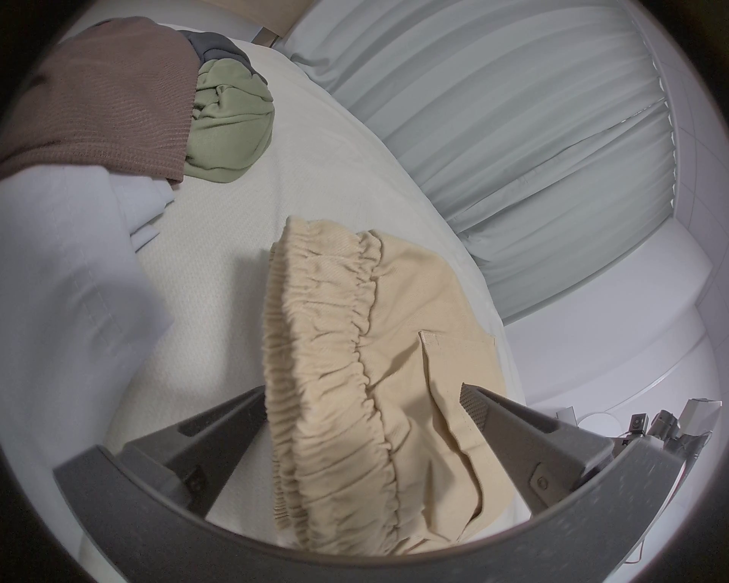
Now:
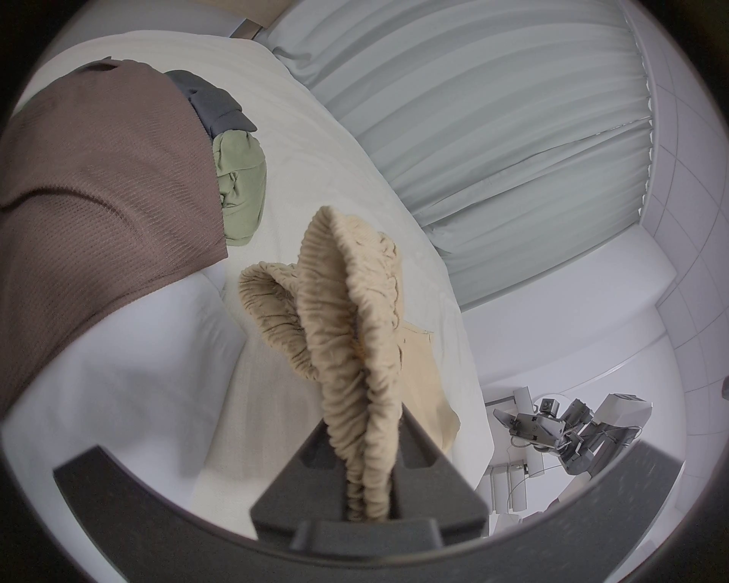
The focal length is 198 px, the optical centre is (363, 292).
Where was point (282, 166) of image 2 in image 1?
[298, 128]
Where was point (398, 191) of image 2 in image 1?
[430, 194]
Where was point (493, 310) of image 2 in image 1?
[534, 324]
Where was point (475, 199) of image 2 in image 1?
[512, 200]
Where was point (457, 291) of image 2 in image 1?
[498, 303]
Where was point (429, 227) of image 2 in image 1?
[465, 234]
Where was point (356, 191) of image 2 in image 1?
[388, 178]
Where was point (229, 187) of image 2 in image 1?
[212, 101]
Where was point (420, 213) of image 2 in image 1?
[454, 218]
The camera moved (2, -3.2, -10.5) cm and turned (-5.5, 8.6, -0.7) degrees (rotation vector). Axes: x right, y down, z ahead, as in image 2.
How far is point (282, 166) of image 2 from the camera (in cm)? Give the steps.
In image 1: (298, 128)
Lens distortion: too large to triangulate
Estimated depth ≈ 27.6 cm
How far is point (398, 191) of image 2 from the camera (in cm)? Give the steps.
In image 1: (430, 194)
Lens distortion: too large to triangulate
Estimated depth ≈ 116.8 cm
